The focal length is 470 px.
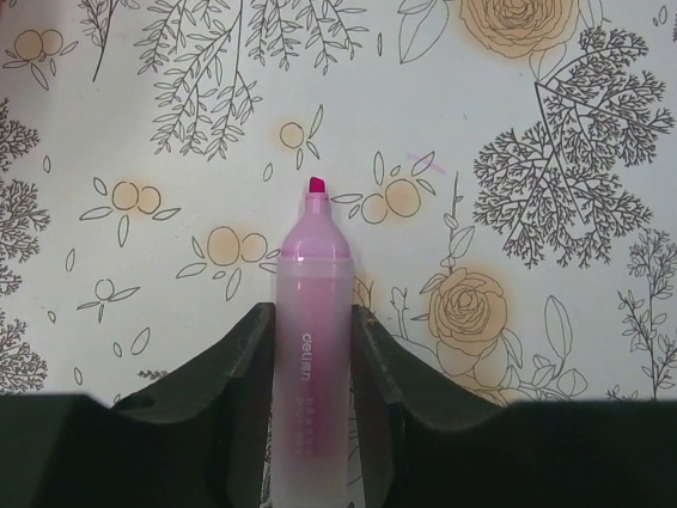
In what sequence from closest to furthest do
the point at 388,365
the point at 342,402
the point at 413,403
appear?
the point at 413,403
the point at 388,365
the point at 342,402

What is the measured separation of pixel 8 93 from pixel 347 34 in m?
0.115

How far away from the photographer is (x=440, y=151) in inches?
6.18

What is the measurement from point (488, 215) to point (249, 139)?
0.083 metres

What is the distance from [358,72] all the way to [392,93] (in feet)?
0.045

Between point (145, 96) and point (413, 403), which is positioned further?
point (145, 96)

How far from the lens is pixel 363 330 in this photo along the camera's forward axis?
0.117 meters

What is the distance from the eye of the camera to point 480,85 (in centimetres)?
15.9

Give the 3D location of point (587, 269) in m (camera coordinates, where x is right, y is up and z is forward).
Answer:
(0.082, -0.005, 0.158)

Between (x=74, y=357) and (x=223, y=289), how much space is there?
5.4 centimetres

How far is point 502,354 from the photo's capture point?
0.509 ft

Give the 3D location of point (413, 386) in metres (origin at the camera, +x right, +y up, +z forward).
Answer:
(0.013, -0.023, 0.083)

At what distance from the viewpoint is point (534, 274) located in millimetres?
157

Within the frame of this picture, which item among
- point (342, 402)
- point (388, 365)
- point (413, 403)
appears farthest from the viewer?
point (342, 402)

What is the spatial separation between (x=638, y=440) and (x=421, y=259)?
123 millimetres

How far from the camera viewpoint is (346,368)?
0.477 feet

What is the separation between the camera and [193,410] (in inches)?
2.51

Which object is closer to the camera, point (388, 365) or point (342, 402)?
point (388, 365)

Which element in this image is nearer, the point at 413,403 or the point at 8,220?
the point at 413,403

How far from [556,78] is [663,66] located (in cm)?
3.6

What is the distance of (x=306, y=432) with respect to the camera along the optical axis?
140 millimetres

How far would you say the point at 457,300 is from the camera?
155mm

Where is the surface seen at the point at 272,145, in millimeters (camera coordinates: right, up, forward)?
(-22, 36, 154)
